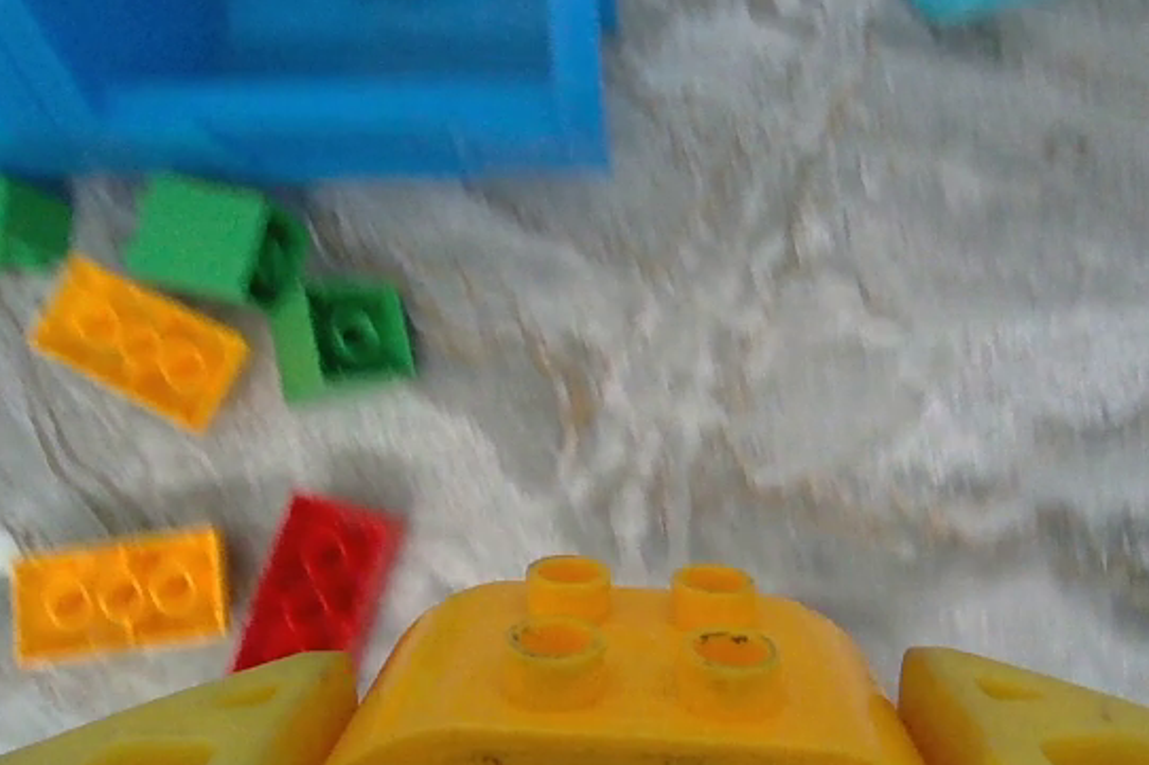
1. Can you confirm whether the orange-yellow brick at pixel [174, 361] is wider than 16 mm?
yes
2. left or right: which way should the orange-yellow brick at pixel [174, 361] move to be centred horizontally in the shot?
right
